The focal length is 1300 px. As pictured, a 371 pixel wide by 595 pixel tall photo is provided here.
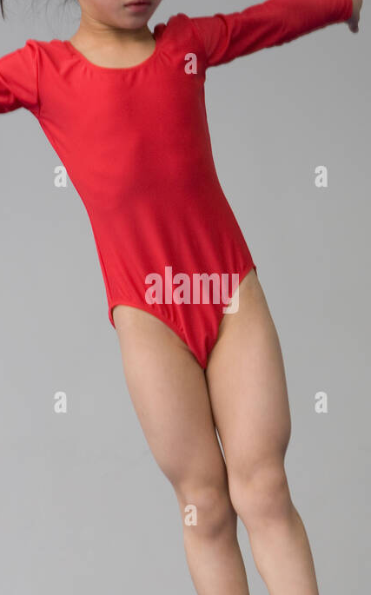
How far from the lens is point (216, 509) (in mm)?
2356

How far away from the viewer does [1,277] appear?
3.83 meters

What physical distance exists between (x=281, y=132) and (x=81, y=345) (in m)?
0.85

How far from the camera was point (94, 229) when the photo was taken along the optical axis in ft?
7.86

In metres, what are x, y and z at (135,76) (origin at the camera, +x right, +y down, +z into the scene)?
(-0.09, -0.39, 2.33)

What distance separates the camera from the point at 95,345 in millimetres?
3813

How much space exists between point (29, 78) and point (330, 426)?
5.63 ft

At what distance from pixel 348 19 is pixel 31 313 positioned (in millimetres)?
1559

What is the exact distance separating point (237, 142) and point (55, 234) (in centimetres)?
60

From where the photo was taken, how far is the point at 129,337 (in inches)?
92.6

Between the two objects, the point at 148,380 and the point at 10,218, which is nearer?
the point at 148,380

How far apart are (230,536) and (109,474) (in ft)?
4.68

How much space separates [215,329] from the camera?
235cm

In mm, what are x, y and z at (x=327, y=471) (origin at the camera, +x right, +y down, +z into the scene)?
(406, 498, 3723)

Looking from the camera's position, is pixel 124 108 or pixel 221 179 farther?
pixel 221 179

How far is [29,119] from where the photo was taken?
3890 mm

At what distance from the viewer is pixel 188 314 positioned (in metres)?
2.34

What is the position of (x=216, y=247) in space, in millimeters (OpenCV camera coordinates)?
(57, -90, 2360)

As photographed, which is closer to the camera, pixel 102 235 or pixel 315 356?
pixel 102 235

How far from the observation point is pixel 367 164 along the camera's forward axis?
3768mm

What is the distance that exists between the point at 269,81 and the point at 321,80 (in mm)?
151
